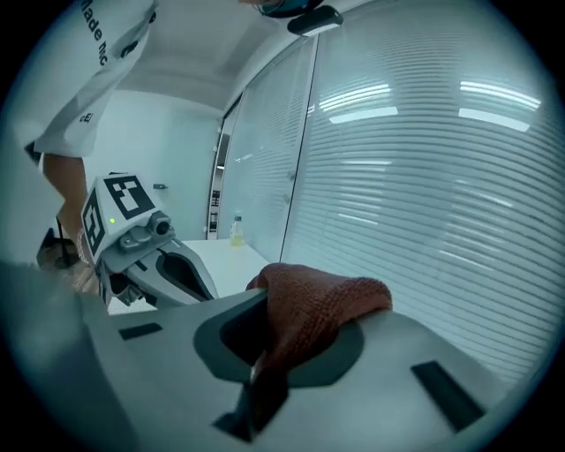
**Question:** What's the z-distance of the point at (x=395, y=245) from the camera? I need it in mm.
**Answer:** About 274 mm.

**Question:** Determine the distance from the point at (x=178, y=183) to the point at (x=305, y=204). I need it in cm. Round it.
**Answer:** About 216 cm.

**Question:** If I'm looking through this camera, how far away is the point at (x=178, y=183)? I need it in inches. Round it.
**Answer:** About 67 in.

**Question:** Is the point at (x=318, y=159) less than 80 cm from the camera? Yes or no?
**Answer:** Yes.

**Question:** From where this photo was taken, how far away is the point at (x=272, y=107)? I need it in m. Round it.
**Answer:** About 0.70 m.

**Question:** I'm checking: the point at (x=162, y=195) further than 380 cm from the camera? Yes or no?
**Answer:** No.

